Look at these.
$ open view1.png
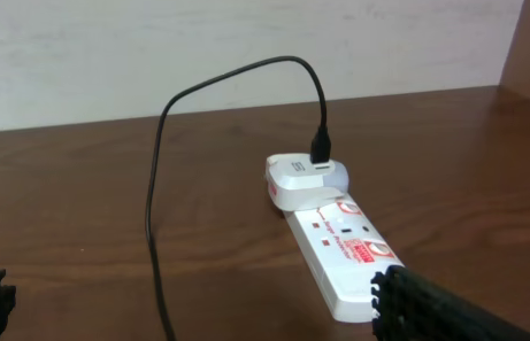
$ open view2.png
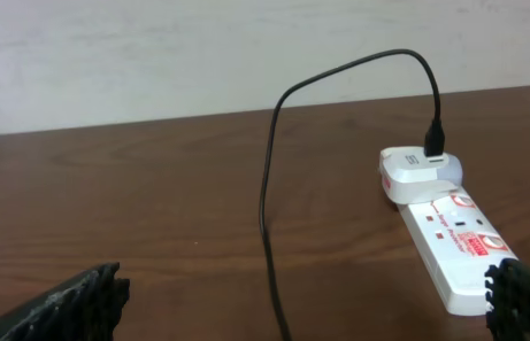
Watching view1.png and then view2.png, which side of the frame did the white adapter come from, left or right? Left
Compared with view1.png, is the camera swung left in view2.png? Yes
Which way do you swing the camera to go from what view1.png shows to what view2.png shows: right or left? Left
